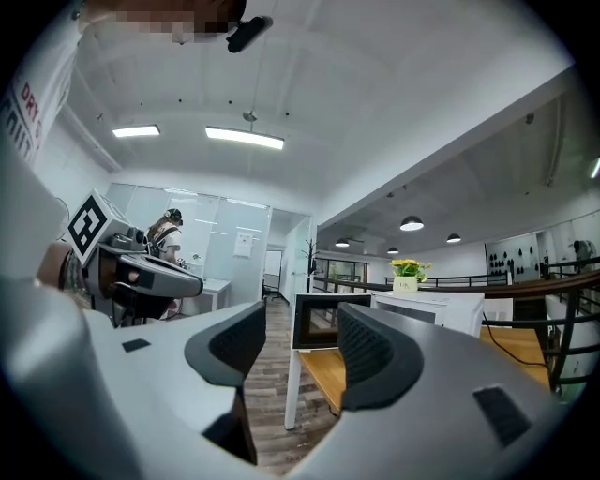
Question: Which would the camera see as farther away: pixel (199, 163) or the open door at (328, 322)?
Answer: pixel (199, 163)

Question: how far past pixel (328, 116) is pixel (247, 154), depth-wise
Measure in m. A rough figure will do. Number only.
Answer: 0.6

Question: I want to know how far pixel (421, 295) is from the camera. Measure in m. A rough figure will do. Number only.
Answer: 0.4

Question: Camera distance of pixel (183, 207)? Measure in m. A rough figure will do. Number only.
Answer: 2.3

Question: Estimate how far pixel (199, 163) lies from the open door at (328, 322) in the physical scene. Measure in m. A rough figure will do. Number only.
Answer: 3.7

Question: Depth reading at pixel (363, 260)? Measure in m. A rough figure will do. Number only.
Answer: 5.1

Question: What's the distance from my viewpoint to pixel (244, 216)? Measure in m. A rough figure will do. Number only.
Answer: 2.7

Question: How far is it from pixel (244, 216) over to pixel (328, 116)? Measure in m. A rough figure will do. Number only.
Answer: 2.4

